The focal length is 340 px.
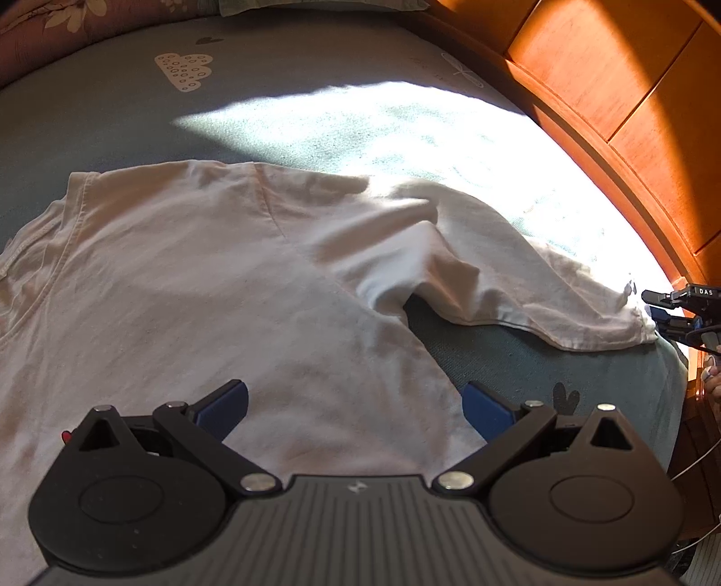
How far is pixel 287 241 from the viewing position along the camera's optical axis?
214 mm

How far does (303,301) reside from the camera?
0.19 metres

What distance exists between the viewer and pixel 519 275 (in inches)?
10.55

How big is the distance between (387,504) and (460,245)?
0.780 feet

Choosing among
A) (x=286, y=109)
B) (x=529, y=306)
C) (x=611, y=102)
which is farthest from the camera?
(x=611, y=102)

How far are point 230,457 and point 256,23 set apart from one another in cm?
61.7

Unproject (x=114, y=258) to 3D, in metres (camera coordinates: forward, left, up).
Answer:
(0.170, 0.153, 0.029)

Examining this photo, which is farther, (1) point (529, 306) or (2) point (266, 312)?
(1) point (529, 306)

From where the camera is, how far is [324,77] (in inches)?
13.43

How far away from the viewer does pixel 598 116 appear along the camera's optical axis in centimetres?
39.4

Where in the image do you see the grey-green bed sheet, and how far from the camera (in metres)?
(316, 126), 0.287 metres

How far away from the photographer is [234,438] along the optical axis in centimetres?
15.2

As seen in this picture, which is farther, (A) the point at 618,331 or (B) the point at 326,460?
(A) the point at 618,331

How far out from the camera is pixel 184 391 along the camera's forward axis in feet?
0.51

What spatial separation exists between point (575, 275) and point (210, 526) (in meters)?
0.36

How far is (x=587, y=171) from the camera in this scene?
462mm

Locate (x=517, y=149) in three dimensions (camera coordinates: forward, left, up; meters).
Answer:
(0.400, -0.227, 0.219)

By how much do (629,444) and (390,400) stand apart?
13.5 centimetres
